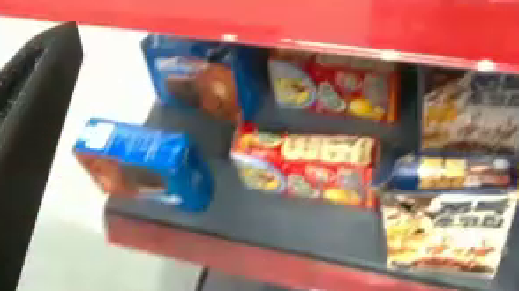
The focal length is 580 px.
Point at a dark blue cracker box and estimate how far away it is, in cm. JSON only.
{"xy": [143, 161], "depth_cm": 58.6}
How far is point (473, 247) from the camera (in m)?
0.521
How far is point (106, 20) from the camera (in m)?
0.337
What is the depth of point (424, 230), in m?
0.510
